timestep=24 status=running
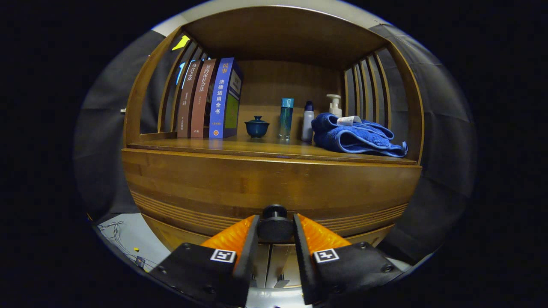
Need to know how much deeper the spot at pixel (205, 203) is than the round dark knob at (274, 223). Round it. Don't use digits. Two centimetres.
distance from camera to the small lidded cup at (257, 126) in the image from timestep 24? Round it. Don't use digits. Thirty-seven centimetres.
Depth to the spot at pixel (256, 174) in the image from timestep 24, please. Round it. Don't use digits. Fourteen centimetres.
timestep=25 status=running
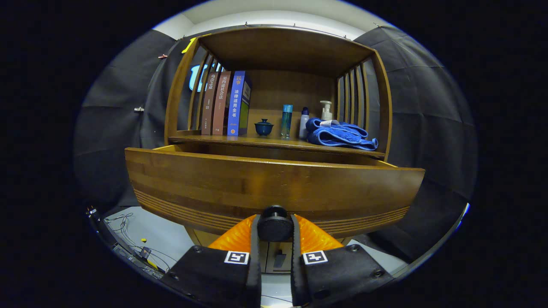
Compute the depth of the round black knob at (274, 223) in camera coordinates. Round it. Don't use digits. Eleven centimetres.
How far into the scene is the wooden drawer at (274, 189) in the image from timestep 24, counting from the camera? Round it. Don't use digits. Fifteen centimetres.
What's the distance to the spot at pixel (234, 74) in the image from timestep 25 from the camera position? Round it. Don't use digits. Thirty-nine centimetres.
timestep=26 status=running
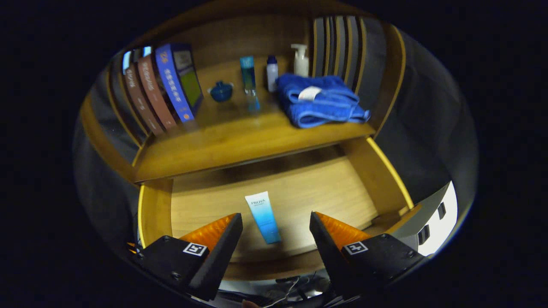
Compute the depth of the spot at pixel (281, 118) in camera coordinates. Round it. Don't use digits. Twenty-eight centimetres.
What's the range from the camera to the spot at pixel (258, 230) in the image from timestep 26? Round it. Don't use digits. Twenty-four centimetres.
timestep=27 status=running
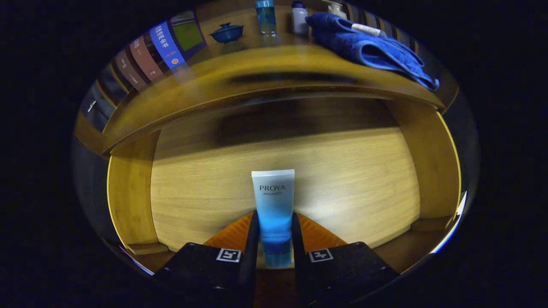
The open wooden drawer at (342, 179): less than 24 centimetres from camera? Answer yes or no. Yes.
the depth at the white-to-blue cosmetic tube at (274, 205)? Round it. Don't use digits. Twelve centimetres.
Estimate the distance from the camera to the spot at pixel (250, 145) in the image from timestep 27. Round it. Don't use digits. Nineteen centimetres.
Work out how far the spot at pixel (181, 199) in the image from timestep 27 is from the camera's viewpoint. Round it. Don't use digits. Seventeen centimetres.
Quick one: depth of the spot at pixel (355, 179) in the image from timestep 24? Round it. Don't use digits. Fifteen centimetres.
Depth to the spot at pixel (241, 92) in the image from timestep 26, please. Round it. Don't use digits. Thirty-nine centimetres.
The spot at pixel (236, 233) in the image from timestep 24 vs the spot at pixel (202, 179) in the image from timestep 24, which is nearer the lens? The spot at pixel (236, 233) in the image from timestep 24.
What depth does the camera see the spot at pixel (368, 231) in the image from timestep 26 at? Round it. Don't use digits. Twenty centimetres.
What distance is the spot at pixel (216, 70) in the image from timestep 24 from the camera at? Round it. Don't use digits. Twenty-eight centimetres.
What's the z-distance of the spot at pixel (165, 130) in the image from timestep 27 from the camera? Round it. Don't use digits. Twenty-two centimetres.
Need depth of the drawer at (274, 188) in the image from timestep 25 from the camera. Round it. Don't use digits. Fourteen centimetres.
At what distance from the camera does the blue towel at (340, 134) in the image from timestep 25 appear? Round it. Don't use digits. Thirty-one centimetres.
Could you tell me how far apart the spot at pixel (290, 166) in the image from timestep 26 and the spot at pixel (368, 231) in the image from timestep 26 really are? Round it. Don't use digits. Twenty-four centimetres.
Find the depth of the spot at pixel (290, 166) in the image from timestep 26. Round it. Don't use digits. Thirty-three centimetres.
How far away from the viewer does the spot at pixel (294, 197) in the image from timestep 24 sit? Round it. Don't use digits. Fifteen centimetres.
